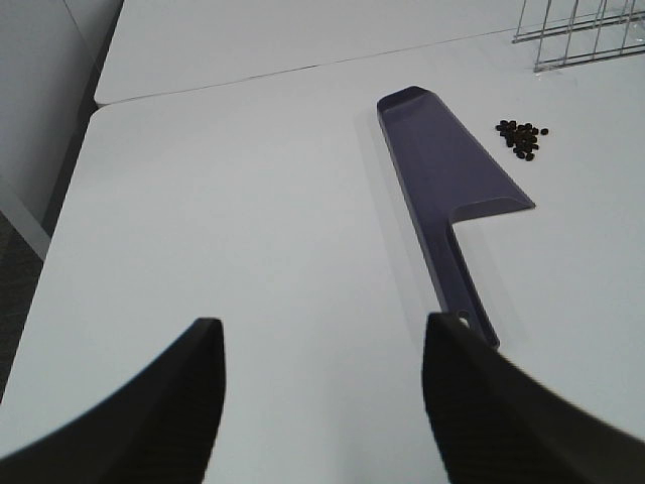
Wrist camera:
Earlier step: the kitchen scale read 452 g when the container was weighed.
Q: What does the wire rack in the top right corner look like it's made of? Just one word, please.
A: Metal
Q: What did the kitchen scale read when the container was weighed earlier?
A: It read 452 g
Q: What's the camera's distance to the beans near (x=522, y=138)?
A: 0.547 metres.
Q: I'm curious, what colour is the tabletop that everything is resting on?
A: White
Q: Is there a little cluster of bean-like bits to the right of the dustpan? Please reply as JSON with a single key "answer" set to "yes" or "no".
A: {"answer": "yes"}
